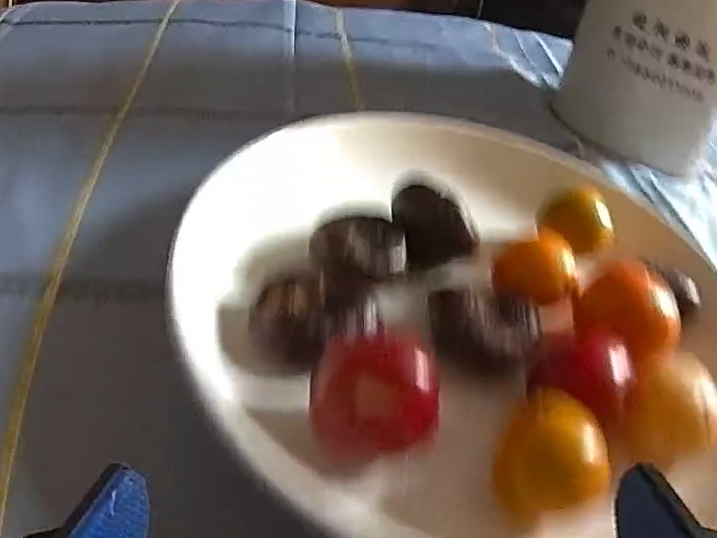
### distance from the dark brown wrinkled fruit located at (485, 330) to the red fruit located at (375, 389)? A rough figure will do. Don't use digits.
seven centimetres

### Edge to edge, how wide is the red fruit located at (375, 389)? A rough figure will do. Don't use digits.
four centimetres

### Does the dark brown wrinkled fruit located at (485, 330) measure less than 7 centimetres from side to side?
yes

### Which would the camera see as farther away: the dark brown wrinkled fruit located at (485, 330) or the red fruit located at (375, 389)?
the dark brown wrinkled fruit

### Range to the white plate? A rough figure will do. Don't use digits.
eighteen centimetres

